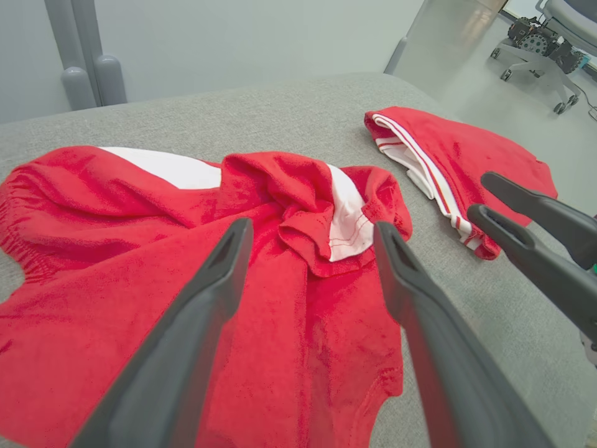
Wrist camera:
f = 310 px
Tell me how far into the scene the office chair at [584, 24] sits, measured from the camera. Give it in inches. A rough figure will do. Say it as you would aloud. Fifty-three inches
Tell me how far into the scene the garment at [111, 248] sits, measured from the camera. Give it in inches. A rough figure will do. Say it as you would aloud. Six inches
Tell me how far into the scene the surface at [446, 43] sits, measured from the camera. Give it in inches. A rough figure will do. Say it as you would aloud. Seventy-six inches
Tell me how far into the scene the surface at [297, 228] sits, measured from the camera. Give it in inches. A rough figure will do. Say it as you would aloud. Six inches
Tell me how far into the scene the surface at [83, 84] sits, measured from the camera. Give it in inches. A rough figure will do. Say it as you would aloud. Nineteen inches
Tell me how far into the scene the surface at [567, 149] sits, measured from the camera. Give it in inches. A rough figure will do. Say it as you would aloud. Fifty-seven inches
